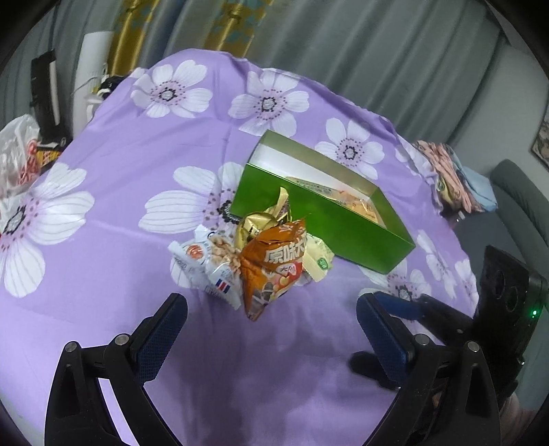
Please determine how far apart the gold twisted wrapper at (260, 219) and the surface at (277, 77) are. 20.1 inches
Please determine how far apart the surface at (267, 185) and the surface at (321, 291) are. 5.4 inches
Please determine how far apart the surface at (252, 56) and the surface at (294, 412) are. 45.5 inches
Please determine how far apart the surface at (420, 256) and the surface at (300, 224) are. 16.5 inches
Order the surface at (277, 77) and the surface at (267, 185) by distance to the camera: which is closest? the surface at (267, 185)
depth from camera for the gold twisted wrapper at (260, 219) 8.3 inches
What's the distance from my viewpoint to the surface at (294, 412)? 5.0 inches
